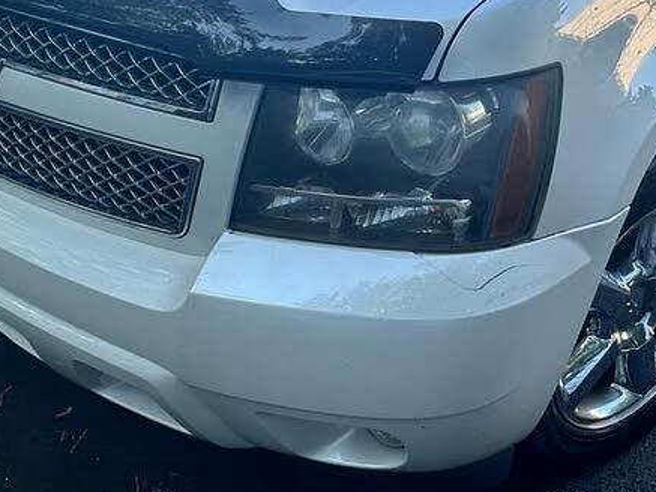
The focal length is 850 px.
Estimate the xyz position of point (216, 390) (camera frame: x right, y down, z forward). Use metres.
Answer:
(-0.17, 0.23, 1.44)

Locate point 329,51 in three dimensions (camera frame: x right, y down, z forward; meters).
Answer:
(0.00, -0.28, 1.19)

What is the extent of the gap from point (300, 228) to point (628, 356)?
1077 mm

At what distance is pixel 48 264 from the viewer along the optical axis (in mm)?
1552

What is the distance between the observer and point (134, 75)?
1375 mm

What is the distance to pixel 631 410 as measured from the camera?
80.8 inches

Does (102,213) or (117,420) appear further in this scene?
(117,420)

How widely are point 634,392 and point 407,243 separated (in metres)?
1.05

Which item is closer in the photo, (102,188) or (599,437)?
(102,188)

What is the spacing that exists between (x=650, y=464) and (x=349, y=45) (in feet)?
4.84

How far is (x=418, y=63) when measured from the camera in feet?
3.90

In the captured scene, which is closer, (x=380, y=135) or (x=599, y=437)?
(x=380, y=135)

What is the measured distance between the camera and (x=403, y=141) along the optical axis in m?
1.28

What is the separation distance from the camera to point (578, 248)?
1401 millimetres

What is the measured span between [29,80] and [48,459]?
1.05 meters

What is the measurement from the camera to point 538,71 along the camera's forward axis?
127cm

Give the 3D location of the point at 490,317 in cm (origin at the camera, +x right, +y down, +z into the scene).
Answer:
(25, 11, 131)

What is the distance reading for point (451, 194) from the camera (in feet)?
4.26

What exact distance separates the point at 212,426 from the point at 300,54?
0.69m

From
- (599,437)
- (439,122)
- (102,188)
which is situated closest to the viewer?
(439,122)

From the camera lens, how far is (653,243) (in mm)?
1943

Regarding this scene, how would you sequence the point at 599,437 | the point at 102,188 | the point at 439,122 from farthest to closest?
the point at 599,437
the point at 102,188
the point at 439,122

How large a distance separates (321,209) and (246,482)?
99cm
